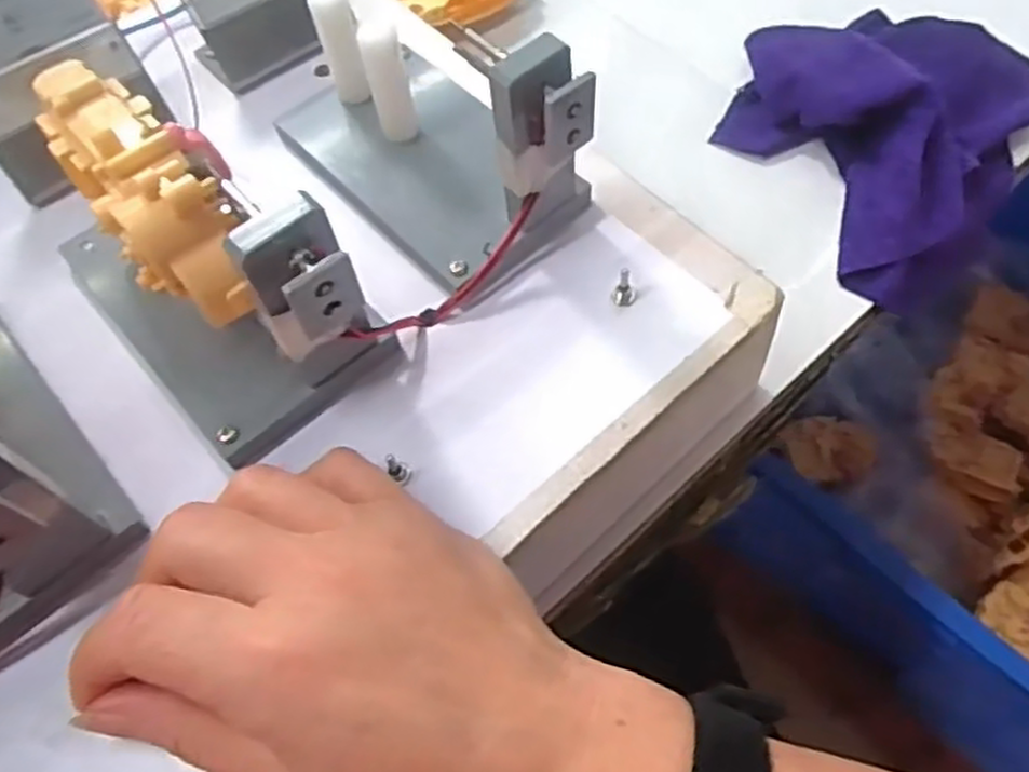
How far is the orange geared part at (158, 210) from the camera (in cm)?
26.2
